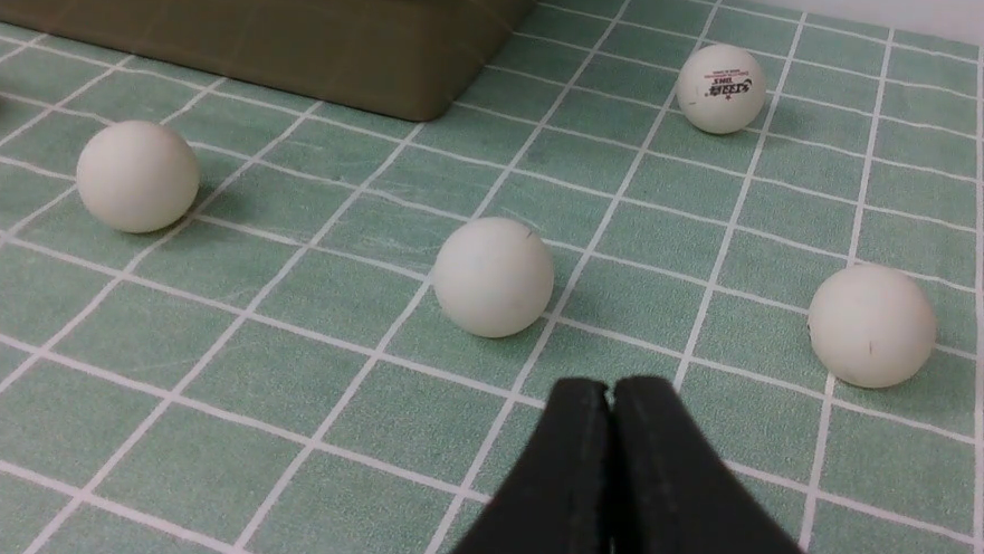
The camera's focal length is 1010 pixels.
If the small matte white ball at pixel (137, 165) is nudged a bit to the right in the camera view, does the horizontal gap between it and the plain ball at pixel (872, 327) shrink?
yes
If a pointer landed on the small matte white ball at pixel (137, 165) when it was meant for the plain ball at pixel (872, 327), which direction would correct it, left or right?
right
